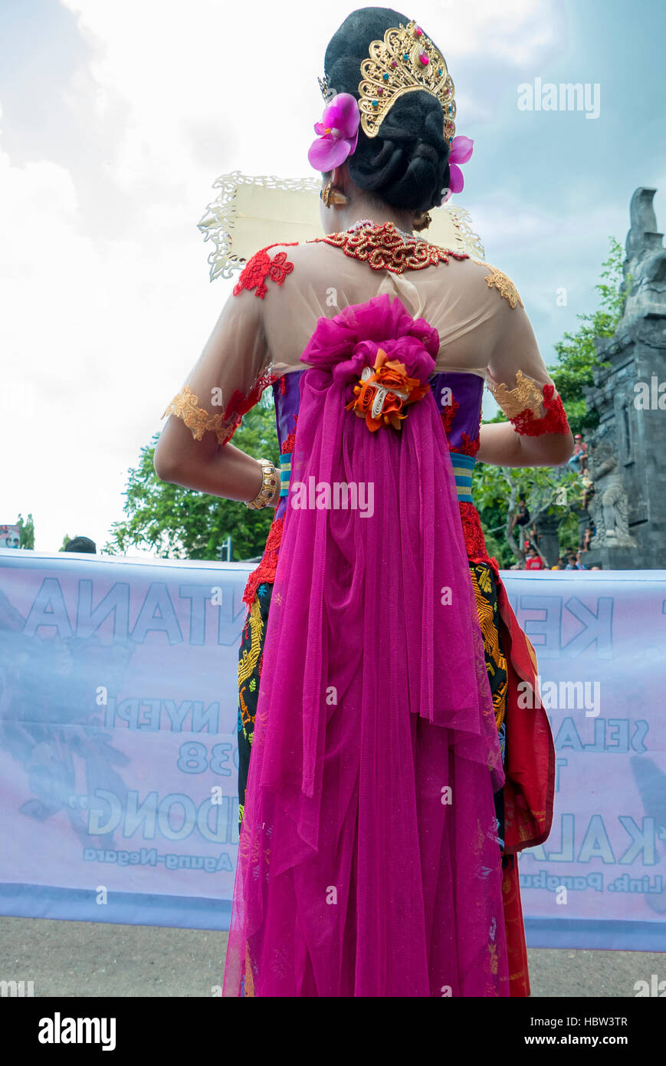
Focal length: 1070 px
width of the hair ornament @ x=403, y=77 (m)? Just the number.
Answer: 0.14
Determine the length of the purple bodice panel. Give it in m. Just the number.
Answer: 0.28
